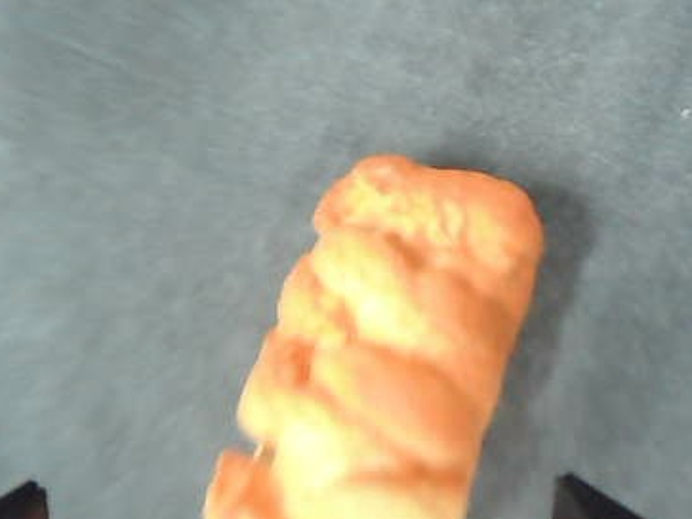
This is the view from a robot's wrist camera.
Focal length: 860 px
<question>Which is farther away in this picture, the spot at pixel (98, 18) or the spot at pixel (27, 474)? Answer in a sentence.</question>
<answer>Between the spot at pixel (27, 474) and the spot at pixel (98, 18), the one that lies farther from the camera is the spot at pixel (98, 18).</answer>
<question>Which is farther away in this picture, the spot at pixel (223, 290) or the spot at pixel (357, 281)? Answer in a sentence.</question>
<answer>Between the spot at pixel (357, 281) and the spot at pixel (223, 290), the one that lies farther from the camera is the spot at pixel (223, 290).</answer>
<question>Which is farther away in this picture, the spot at pixel (599, 62) or the spot at pixel (281, 447)? Answer in a sentence.</question>
<answer>Between the spot at pixel (281, 447) and the spot at pixel (599, 62), the one that lies farther from the camera is the spot at pixel (599, 62).</answer>
<question>Looking at this photo, what's the depth of the spot at pixel (498, 445)? Answer in a sentence.</question>
<answer>The camera's distance to the spot at pixel (498, 445) comes out to 21.6 cm.</answer>
<question>how far between the spot at pixel (223, 290) and the spot at pixel (27, 474)
Answer in a sentence.</question>
<answer>Between the spot at pixel (223, 290) and the spot at pixel (27, 474), the distance is 7.7 cm.</answer>
